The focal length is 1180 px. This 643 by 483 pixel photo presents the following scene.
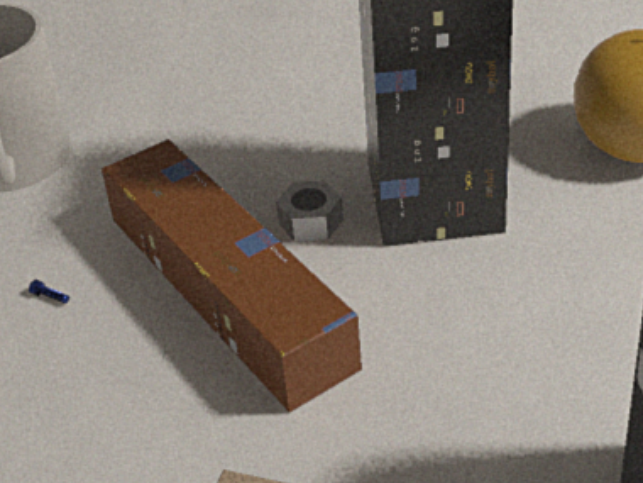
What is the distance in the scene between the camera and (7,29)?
2.365 ft

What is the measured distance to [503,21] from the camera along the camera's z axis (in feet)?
1.85

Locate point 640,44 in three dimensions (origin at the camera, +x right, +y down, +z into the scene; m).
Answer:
(0.180, -0.111, 0.654)

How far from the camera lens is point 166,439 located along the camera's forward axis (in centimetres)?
56.4

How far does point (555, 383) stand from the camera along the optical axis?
57.0 cm

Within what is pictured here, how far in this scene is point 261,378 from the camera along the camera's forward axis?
58.2 cm

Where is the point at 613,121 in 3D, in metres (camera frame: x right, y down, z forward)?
(0.164, -0.067, 0.654)

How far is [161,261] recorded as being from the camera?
64.0 cm

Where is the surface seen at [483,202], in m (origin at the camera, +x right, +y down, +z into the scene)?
(0.088, -0.021, 0.637)

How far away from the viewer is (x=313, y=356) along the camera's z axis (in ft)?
1.83

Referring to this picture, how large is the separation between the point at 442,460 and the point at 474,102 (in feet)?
0.58

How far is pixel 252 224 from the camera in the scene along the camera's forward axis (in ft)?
2.02

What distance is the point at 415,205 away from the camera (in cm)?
63.5
